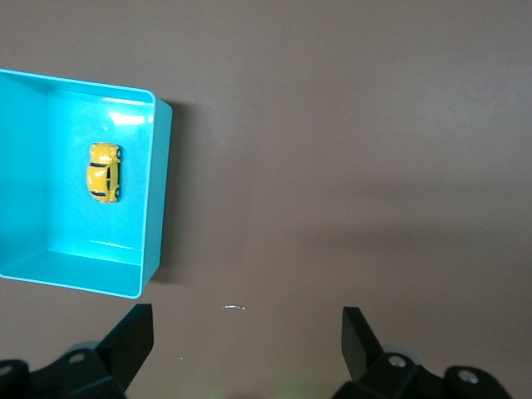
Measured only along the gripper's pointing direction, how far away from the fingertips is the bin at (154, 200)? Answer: Estimated 350 mm.
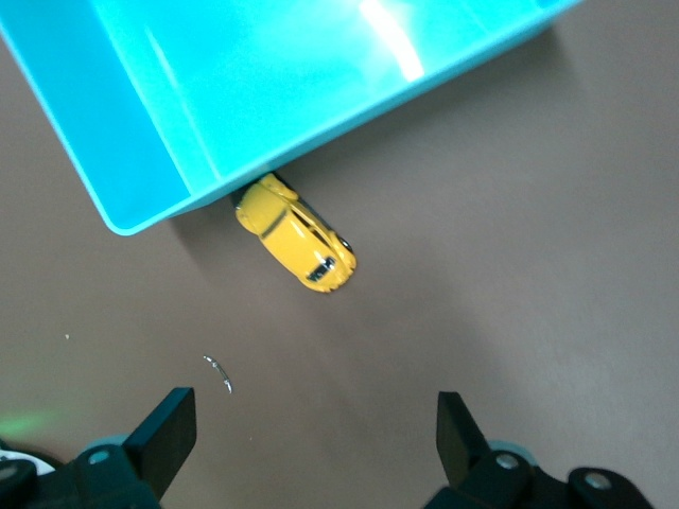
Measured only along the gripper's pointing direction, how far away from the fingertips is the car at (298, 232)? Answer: Estimated 156 mm.
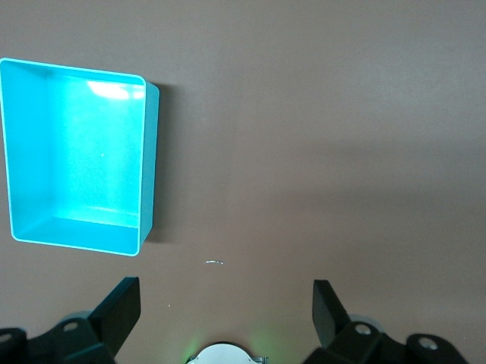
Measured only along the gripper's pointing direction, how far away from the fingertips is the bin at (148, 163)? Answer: Estimated 394 mm.
